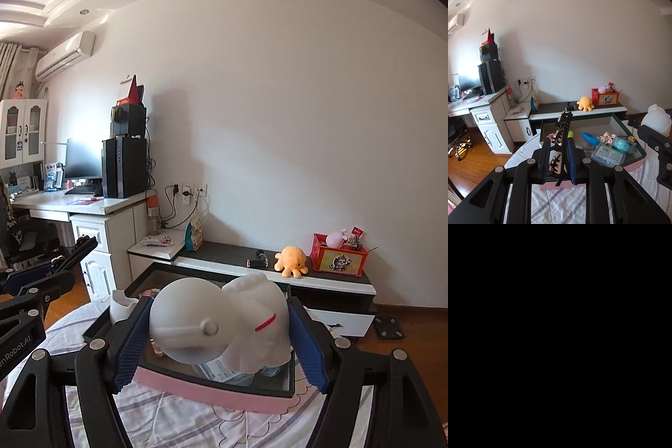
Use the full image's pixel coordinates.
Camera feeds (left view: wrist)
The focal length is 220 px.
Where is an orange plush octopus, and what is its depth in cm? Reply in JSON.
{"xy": [290, 261], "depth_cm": 112.7}
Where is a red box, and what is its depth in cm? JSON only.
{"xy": [339, 255], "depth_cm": 112.8}
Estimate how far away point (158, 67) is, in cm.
115.5
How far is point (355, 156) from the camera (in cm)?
109.3
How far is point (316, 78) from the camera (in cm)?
97.4
